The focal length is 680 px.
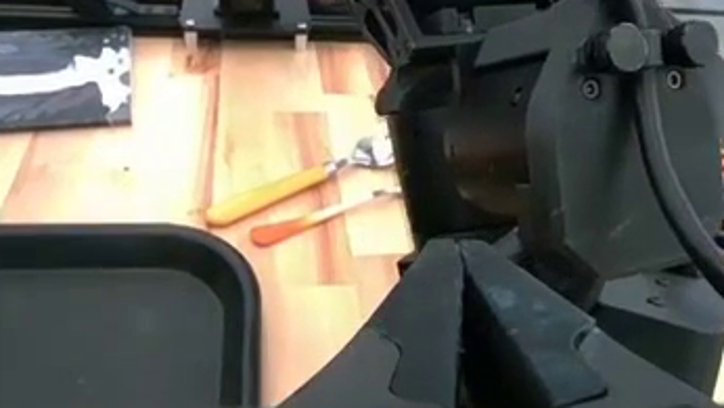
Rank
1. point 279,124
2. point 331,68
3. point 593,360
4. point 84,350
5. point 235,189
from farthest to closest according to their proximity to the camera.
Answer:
point 331,68 → point 279,124 → point 235,189 → point 84,350 → point 593,360

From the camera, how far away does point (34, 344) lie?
0.39 metres

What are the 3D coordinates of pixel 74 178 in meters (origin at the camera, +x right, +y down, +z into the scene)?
(-0.207, -0.019, 0.499)

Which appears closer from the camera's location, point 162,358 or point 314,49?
point 162,358

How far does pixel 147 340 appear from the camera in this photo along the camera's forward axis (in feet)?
1.30

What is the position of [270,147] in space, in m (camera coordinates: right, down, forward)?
(-0.073, -0.046, 0.551)

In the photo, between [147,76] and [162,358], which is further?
[147,76]

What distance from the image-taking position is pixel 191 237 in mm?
428

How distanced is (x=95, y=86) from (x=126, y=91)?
2.7cm

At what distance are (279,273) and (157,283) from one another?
0.245ft

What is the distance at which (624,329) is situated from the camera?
0.776ft

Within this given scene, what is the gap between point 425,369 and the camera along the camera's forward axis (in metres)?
0.07

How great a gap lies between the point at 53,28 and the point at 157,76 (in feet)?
0.40

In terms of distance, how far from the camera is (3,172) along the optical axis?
0.50 meters

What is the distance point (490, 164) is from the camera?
0.653 ft

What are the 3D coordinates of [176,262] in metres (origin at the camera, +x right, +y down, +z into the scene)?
(-0.114, 0.036, 0.433)

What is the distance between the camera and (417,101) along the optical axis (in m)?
0.24

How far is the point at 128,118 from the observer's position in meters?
0.55

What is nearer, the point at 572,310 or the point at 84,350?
the point at 572,310

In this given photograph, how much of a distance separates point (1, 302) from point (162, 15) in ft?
1.16

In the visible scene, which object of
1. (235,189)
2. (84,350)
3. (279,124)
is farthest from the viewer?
(279,124)

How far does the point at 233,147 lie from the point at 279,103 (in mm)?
76

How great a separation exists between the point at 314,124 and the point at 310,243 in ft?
0.47
